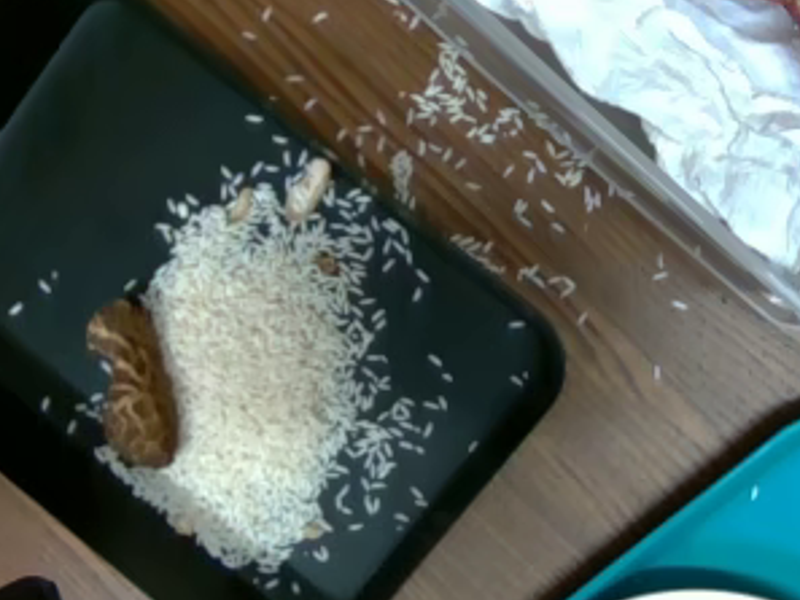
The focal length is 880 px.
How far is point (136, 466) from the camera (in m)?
0.379
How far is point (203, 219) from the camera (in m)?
0.369
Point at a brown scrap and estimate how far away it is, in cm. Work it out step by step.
Position in the image: (141, 413)
Endpoints: (117, 303), (150, 466)
Apparent size = √((150 - 117)² + (466 - 303)²) = 166 px
Real size ≈ 6.9 cm
Depth = focal length · real size / apparent size = 880 · 6.9 / 166 = 36.6 cm
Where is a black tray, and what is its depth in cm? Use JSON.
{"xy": [79, 125], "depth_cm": 37.3}
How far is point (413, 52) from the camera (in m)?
0.363
